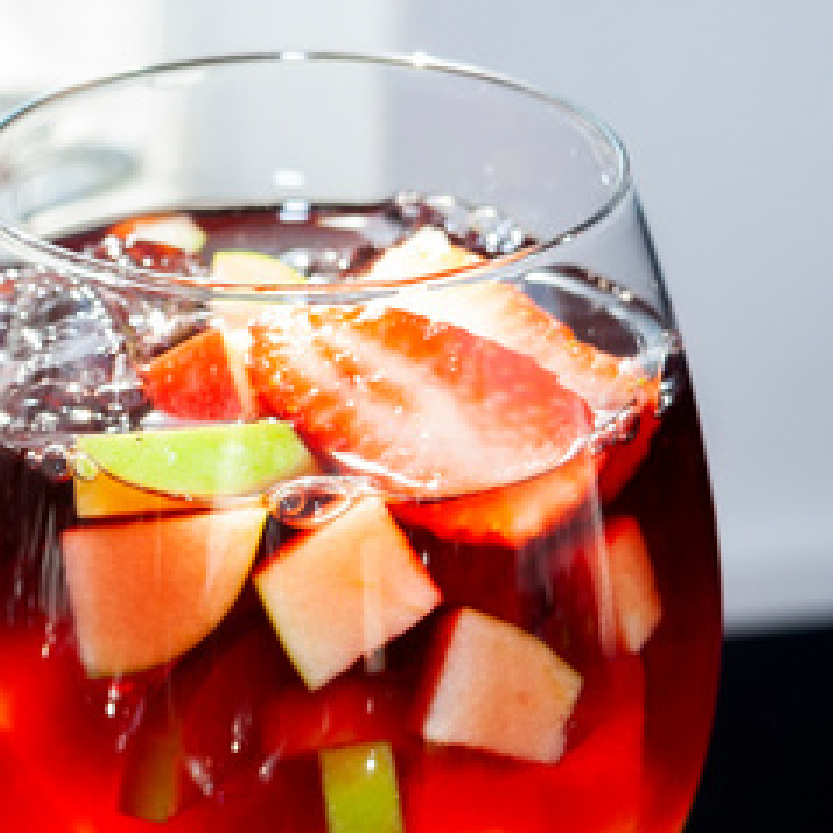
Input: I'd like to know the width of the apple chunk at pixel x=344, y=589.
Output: ~1.8cm
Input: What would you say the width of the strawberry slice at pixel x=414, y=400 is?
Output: ~1.9cm
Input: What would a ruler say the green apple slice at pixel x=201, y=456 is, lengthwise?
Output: ~2.5cm
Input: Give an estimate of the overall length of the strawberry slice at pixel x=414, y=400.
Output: ~3.9cm
